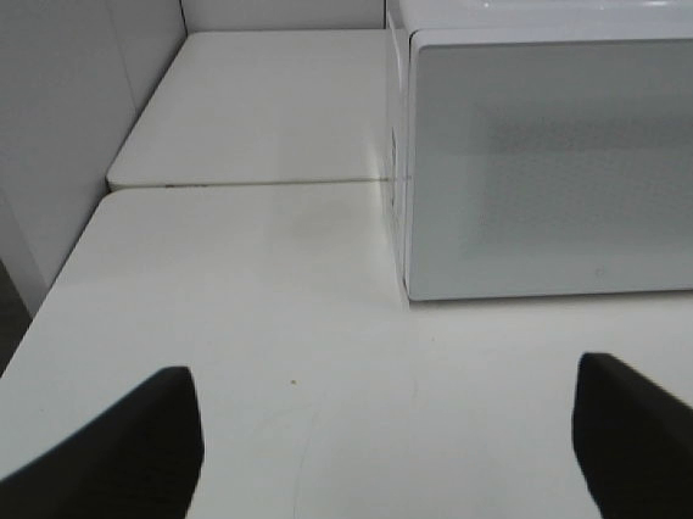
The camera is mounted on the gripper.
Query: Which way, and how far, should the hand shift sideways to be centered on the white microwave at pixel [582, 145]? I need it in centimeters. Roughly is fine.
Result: Right: 16 cm.
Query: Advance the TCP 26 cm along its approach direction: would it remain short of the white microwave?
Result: Yep.
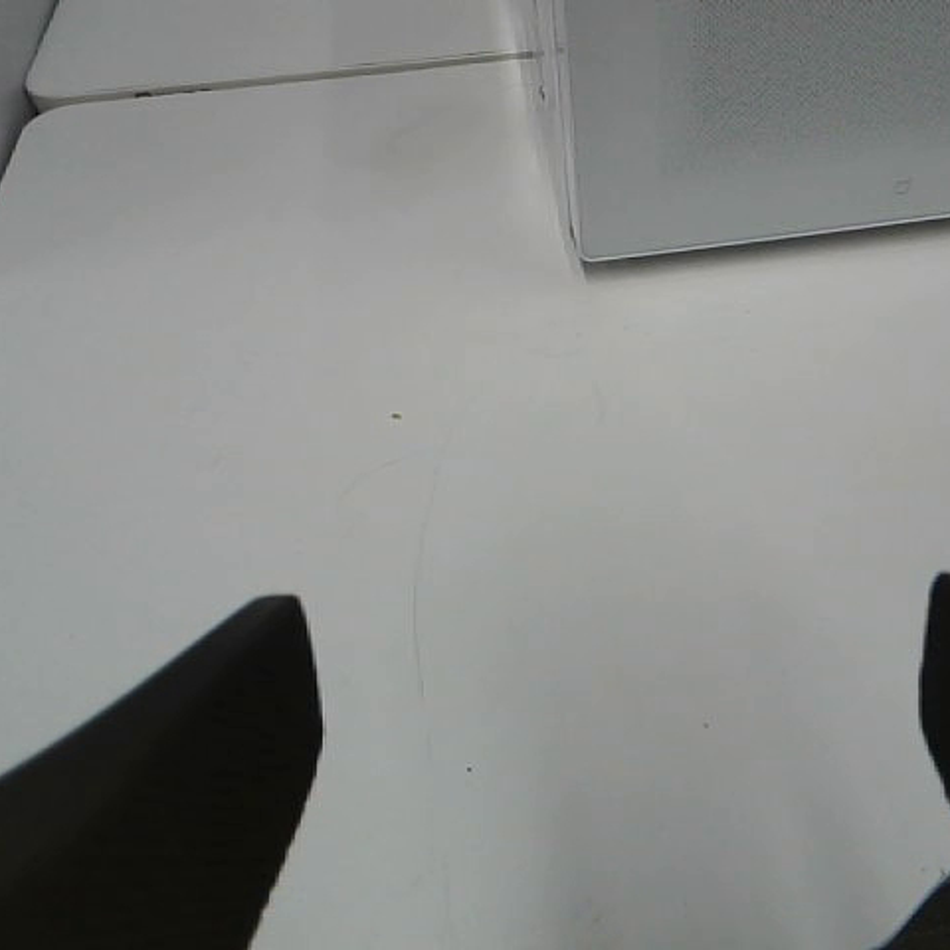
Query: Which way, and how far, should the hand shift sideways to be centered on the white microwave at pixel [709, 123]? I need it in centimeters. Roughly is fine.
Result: Right: 5 cm.
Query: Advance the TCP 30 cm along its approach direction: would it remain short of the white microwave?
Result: Yep.
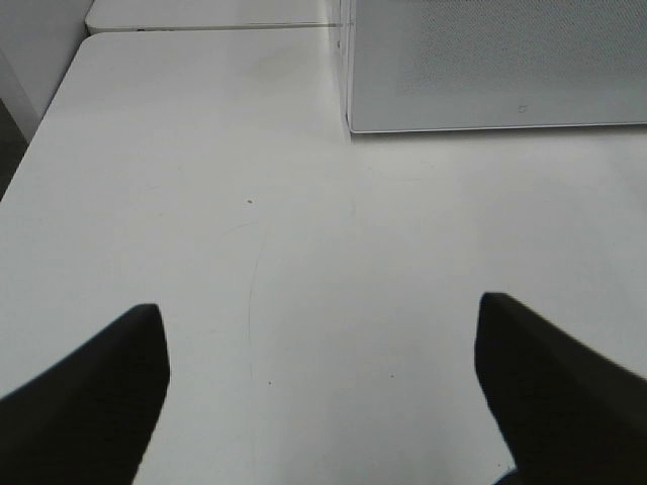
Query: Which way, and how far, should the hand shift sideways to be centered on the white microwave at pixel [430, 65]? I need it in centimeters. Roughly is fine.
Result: Right: 11 cm.
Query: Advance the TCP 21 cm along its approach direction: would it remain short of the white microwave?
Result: Yep.
